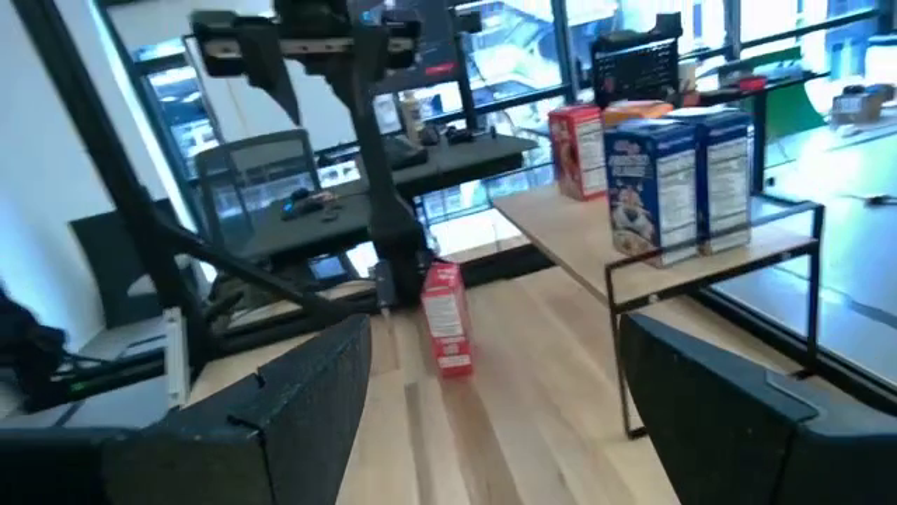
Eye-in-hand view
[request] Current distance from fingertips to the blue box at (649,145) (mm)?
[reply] approximately 324 mm
